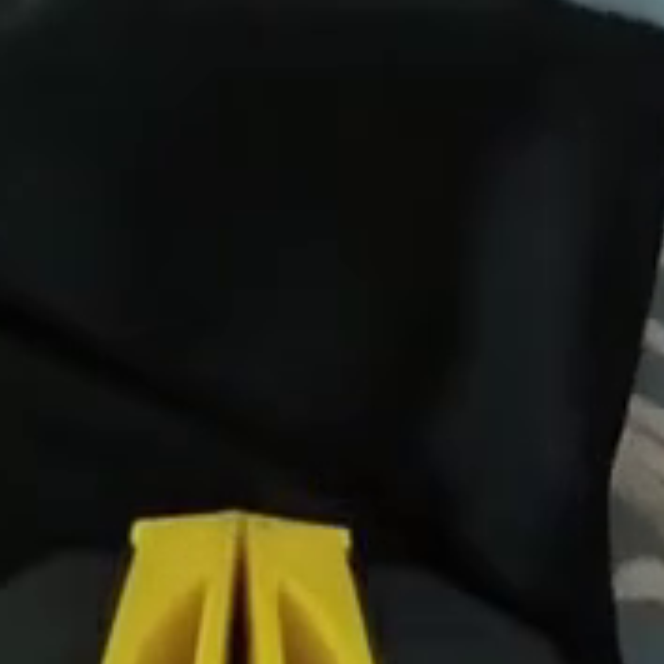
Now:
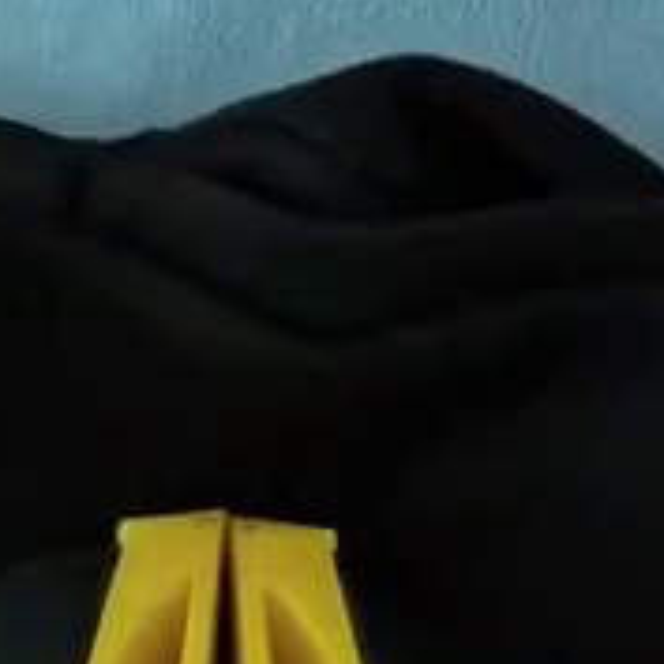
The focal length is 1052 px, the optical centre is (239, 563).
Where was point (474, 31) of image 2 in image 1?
out of view
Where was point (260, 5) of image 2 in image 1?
out of view
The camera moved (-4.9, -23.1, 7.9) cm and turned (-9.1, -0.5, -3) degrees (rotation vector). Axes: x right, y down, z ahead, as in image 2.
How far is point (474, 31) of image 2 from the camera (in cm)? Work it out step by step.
In image 1: out of view, so can't triangulate
Depth by eye ≈ 28.8 cm
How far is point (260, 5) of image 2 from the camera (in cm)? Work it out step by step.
In image 1: out of view, so can't triangulate
Depth by eye ≈ 30.4 cm
